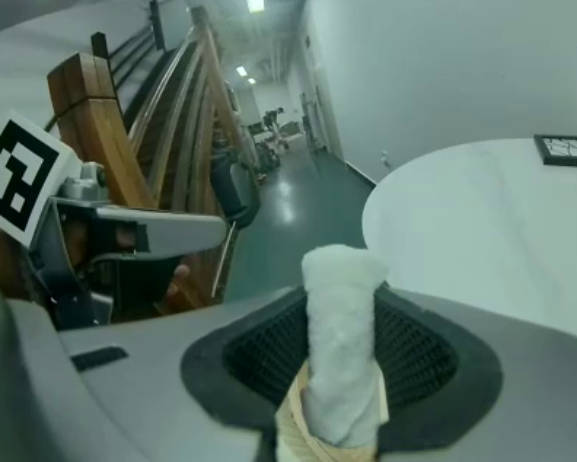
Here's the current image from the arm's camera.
Q: Say how far the surface at <436, 196> is from the surface at <284, 233>. Give it in m.
A: Straight line: 1.53 m.
Q: From this vantage point, how far off is the surface at <216, 102>? Give it in m.
A: 2.11 m.
Q: Tell me how far into the scene the surface at <343, 341> sits, measured from the camera. Give it in m.
A: Estimated at 0.10 m.
Q: distance from the surface at <230, 54> to the surface at <216, 102>? Give it in m.
A: Estimated: 1.99 m.
Q: Between the surface at <436, 196> and the surface at <178, 89>, which is nearer the lens?
A: That would be the surface at <436, 196>.
Q: From where the camera is, is the surface at <284, 233> the more distant one compared to the surface at <230, 54>? True or false?
A: False
